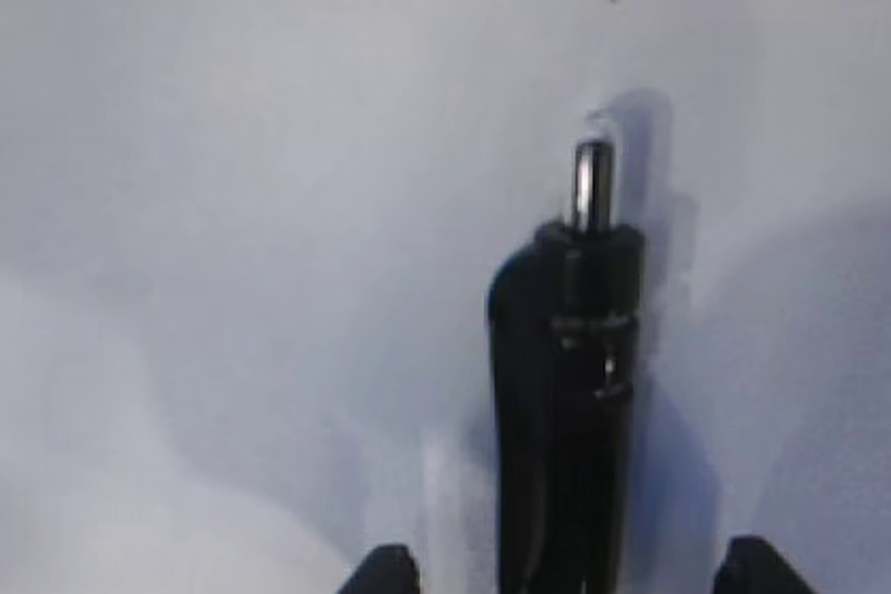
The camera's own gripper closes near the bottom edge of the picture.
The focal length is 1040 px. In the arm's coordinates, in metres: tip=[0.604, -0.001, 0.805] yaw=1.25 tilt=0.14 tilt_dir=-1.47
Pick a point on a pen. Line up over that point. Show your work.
Pen: pixel (568, 522)
Where the gripper would land: (559, 572)
Error right in the image ≈ 0.001 m
Error up in the image ≈ 0.009 m
Image right, in the arm's axes = (cos(yaw), sin(yaw)) = (cos(1.25), sin(1.25)) = (0.315, 0.949)
Image up, in the arm's axes = (-sin(yaw), cos(yaw)) = (-0.949, 0.315)
Move = error right × image right + error up × image up = 0.001 × (0.315, 0.949) + 0.009 × (-0.949, 0.315) = (-0.008, 0.004) m
Goal = tip + move = (0.604, -0.001) + (-0.008, 0.004) = (0.596, 0.003) m
Distance to move = √((-0.008)² + 0.004²) = 0.009 m
Already lined up (within 0.02 m)? 0.009 < 0.02, so yes
